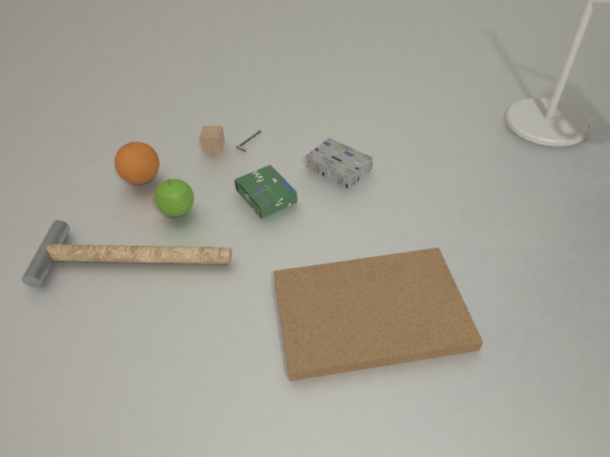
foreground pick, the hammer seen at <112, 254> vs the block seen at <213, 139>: hammer
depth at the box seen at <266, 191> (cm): 81.6
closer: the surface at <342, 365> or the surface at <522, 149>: surface at <342, 365>
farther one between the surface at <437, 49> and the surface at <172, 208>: surface at <437, 49>
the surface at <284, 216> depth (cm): 81.0
